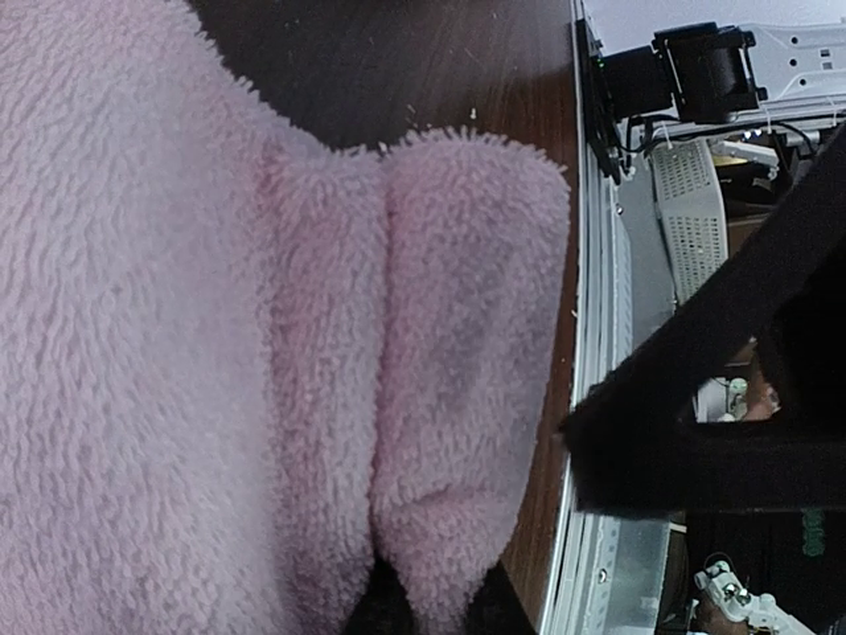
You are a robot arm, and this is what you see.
### On which side, left or right, of the fingers is the pink towel at pixel (213, 285)? Tell me briefly.
I'd say left.

### How far is the pink towel at pixel (213, 285) displaced vertically from the end effector's aim, in the end effector frame? Give it in centimetres. Tell me briefly.
Go 6.5 centimeters up.

### How far does the pink towel at pixel (213, 285) lie from the point of view of this shot? Give it in centimetres. Tell me briefly.
That's 7.0 centimeters.

